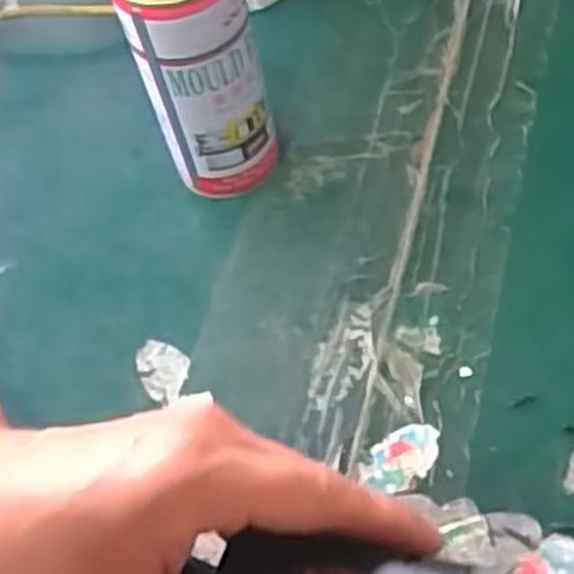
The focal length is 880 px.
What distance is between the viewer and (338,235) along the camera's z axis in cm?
50.5

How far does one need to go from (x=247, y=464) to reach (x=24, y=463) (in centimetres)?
7.0

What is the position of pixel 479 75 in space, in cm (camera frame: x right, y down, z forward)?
(12.5, -13.8, 55.4)

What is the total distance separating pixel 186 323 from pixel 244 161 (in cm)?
9.8

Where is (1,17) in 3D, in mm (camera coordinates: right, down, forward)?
(-200, -189, 602)

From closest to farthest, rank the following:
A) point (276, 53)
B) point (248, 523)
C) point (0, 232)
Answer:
1. point (248, 523)
2. point (0, 232)
3. point (276, 53)

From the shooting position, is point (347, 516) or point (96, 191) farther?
point (96, 191)

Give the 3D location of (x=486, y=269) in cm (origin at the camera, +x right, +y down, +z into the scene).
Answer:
(11.0, -1.1, 48.4)

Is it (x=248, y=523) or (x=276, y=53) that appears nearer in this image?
(x=248, y=523)

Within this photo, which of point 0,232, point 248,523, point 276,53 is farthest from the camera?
point 276,53

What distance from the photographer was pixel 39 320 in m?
0.503

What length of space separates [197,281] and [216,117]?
0.096 metres

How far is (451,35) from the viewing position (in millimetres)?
573

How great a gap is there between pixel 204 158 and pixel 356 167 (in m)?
0.096

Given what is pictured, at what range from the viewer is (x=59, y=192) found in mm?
538

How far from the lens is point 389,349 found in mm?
465

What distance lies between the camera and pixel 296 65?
0.582 m

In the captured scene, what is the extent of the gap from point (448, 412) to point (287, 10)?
324mm

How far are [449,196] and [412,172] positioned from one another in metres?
0.027

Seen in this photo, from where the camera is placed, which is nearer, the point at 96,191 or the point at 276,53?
the point at 96,191

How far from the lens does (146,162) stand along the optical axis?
54.5 centimetres

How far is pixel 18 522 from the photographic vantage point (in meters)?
0.264

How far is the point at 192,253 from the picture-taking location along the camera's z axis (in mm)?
514
